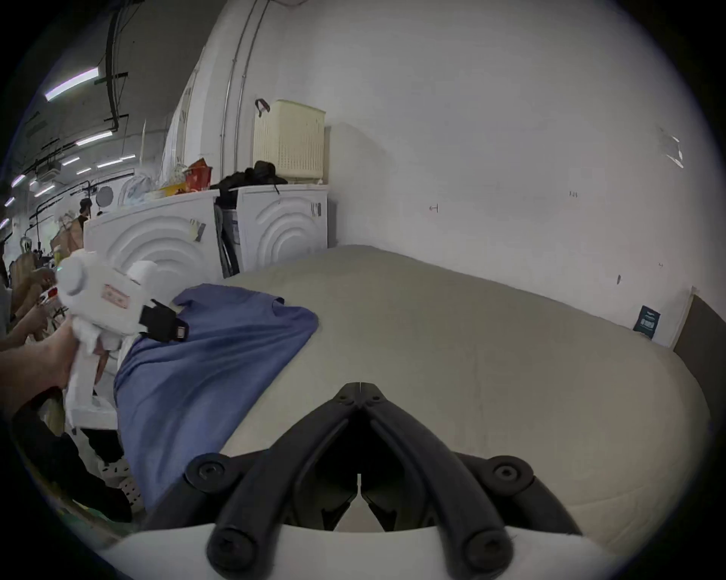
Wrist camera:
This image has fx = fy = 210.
Looking at this photo, is the point at (x=258, y=133) or the point at (x=500, y=156) farther from where the picture was taken?
Answer:
the point at (x=258, y=133)
Determine whether the point at (x=529, y=244) is positioned at a distance of less than 300 millimetres from the camera.
Answer:
no
Of the point at (x=310, y=233) and the point at (x=196, y=225), which one is farther from the camera?
Answer:
the point at (x=310, y=233)
